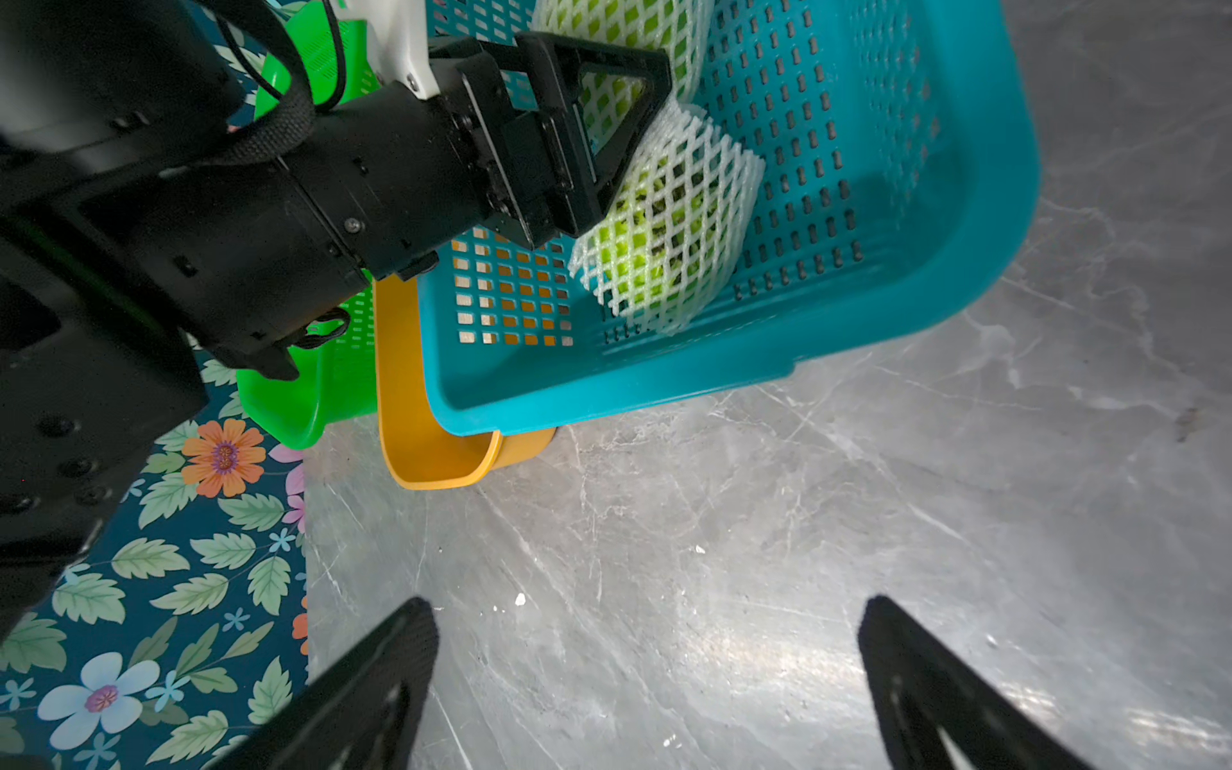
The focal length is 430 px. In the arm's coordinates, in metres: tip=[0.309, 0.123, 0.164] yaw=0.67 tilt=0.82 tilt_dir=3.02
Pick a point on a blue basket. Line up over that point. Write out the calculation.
Blue basket: pixel (862, 180)
Spot straight below the gripper: (824, 506)
Offset right in the picture ~ 0.023 m
Offset up in the picture ~ 0.149 m
Picture right, in the arm's axes = (cos(yaw), sin(yaw)) = (cos(0.67), sin(0.67)) = (0.784, 0.621)
Picture up, in the arm's axes = (-sin(yaw), cos(yaw)) = (-0.621, 0.784)
Move = offset right * picture right + offset up * picture up = 0.023 * (0.784, 0.621) + 0.149 * (-0.621, 0.784) = (-0.074, 0.131) m
Goal = tip + move = (0.309, 0.123) + (-0.074, 0.131) = (0.235, 0.254) m
Distance to move = sqrt((-0.074)**2 + 0.131**2) = 0.150 m
Lined up before the move (within 0.02 m)? 0.150 >= 0.02, so no
